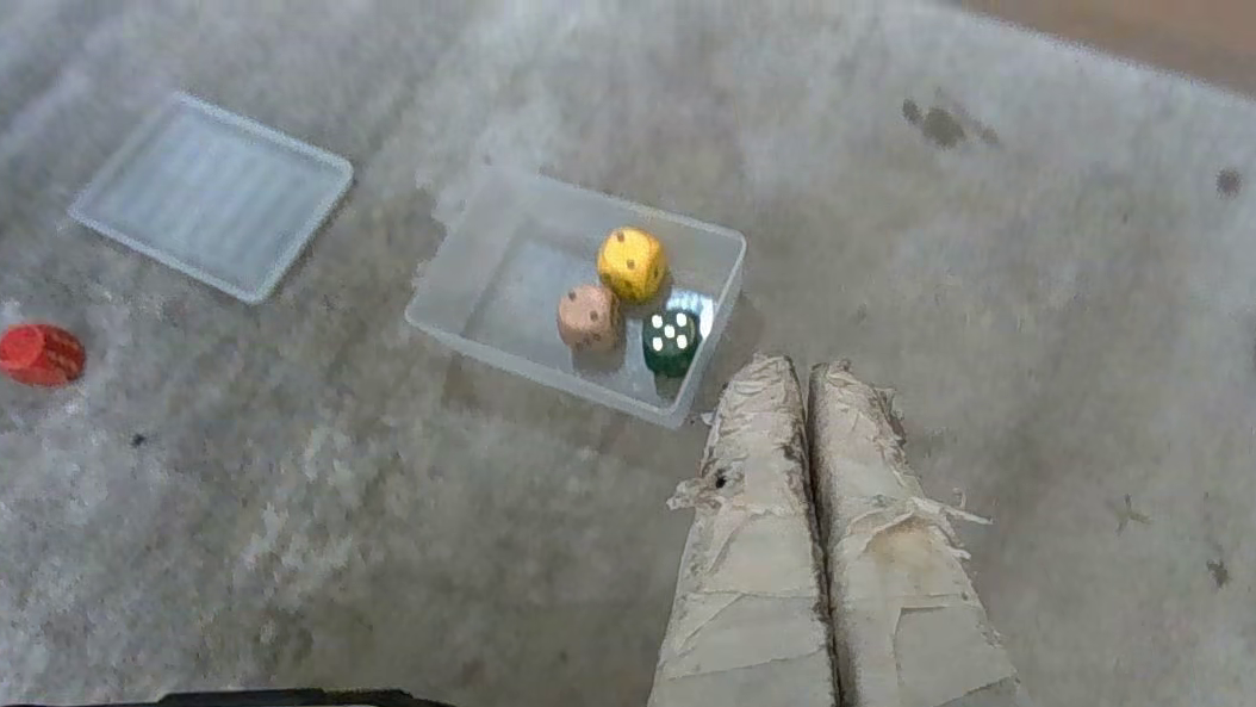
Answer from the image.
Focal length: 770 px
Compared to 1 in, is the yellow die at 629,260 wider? yes
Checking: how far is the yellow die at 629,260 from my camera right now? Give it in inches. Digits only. 27.4
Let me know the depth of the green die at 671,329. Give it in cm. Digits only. 67.2
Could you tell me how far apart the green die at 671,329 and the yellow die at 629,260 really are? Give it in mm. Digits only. 82
